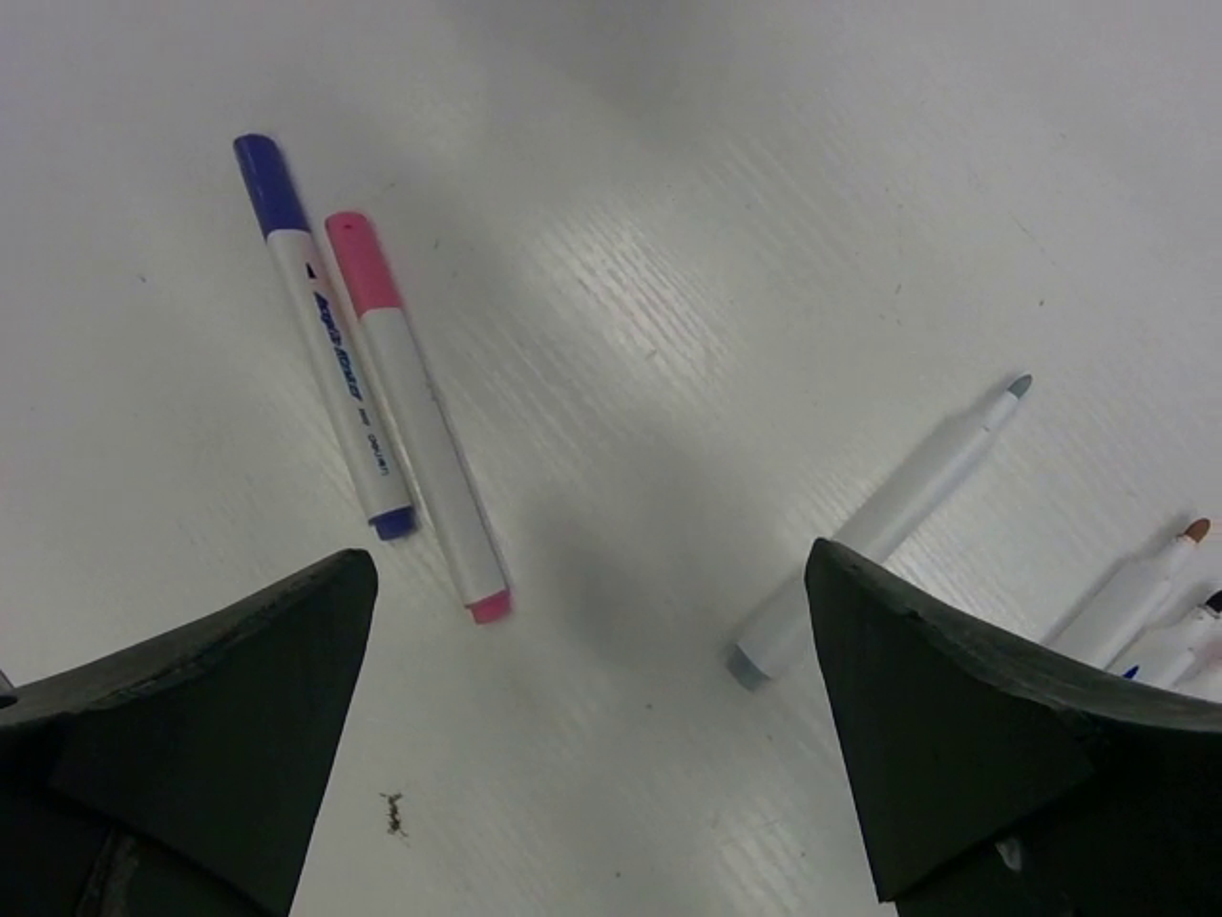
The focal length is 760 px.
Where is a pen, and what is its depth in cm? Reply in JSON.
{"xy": [375, 472], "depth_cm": 21.0}
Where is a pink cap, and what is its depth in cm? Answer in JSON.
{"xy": [350, 230], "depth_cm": 21.2}
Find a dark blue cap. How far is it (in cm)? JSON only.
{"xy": [264, 170], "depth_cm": 21.4}
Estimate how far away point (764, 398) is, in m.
0.208
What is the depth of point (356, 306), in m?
0.212
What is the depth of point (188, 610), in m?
0.223
